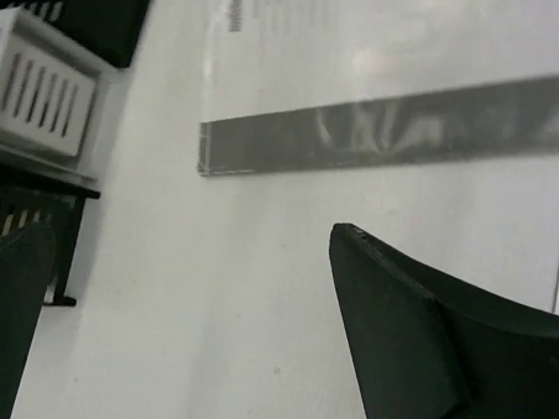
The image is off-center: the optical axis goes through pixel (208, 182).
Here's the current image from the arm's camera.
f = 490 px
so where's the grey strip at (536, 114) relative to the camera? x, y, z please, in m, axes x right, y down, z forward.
(0.194, -0.040, 0.283)
